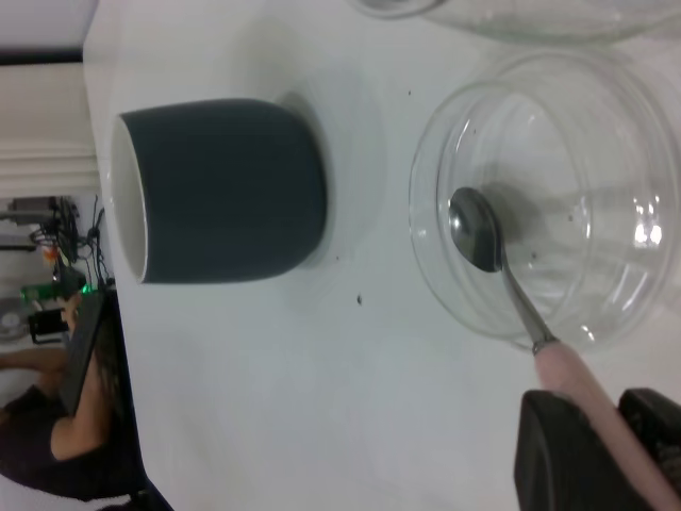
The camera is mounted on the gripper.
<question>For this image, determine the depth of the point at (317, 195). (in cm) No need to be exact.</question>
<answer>31 cm</answer>
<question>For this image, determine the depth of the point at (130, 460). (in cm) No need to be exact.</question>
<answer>178 cm</answer>
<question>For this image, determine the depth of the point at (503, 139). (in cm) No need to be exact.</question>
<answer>21 cm</answer>
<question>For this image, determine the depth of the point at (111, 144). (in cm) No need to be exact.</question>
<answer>32 cm</answer>
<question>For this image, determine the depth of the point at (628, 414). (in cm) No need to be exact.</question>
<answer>12 cm</answer>
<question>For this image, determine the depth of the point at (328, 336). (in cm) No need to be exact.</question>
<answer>34 cm</answer>
